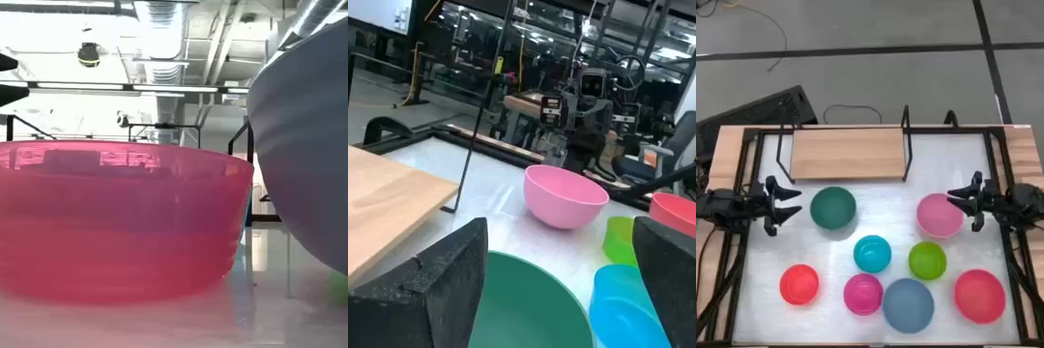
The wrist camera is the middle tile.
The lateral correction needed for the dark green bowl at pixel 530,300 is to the left.
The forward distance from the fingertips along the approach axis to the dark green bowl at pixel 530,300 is 13.7 cm.
